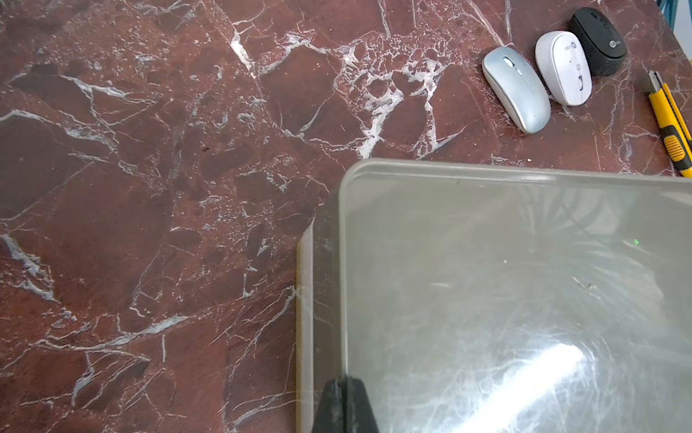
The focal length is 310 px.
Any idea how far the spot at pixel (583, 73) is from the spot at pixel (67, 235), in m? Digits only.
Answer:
0.604
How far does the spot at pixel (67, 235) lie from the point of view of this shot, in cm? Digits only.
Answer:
26.7
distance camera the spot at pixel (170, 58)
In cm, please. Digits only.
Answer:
31.1
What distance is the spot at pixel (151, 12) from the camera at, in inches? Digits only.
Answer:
12.4
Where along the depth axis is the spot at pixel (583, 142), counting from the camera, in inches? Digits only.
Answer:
16.6
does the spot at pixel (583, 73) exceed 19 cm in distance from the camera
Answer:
yes
